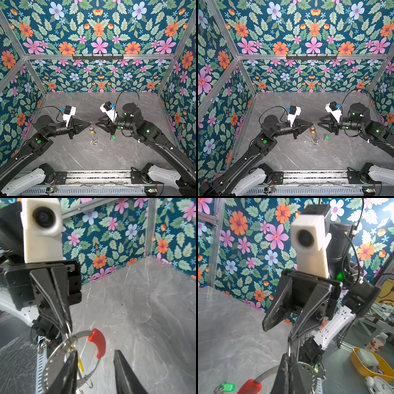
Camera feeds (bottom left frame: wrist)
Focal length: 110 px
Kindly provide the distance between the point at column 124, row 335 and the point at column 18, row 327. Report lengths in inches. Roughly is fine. approximately 23in
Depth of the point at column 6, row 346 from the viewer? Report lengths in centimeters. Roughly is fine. approximately 55cm
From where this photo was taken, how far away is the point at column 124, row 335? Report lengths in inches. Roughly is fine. approximately 18in
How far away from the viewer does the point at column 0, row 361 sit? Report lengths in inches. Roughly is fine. approximately 20in
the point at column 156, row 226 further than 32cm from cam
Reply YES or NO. YES
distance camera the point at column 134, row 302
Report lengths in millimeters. approximately 564mm
